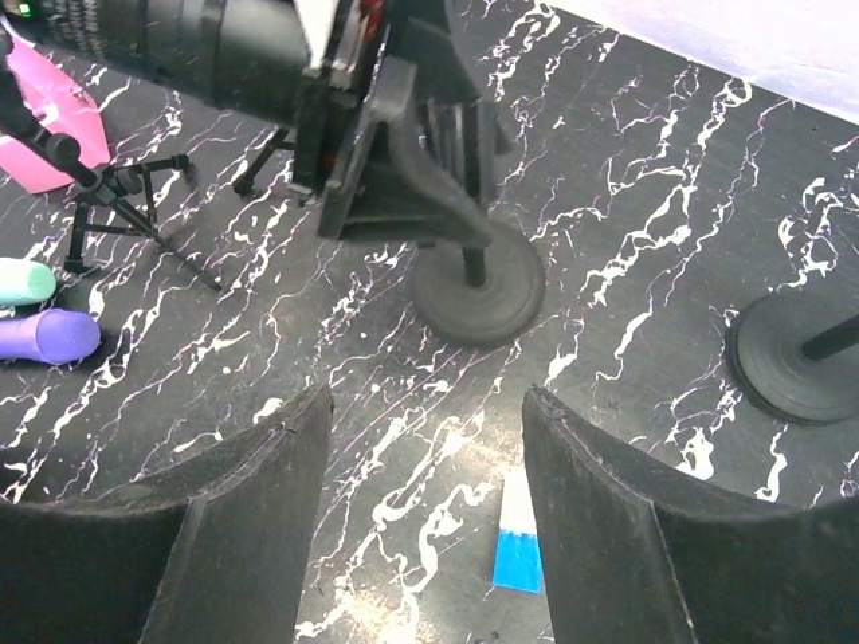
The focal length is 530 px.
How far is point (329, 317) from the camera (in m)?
0.474
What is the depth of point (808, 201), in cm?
46.2
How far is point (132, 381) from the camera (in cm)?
47.3
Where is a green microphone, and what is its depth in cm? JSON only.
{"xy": [28, 282], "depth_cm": 47.7}
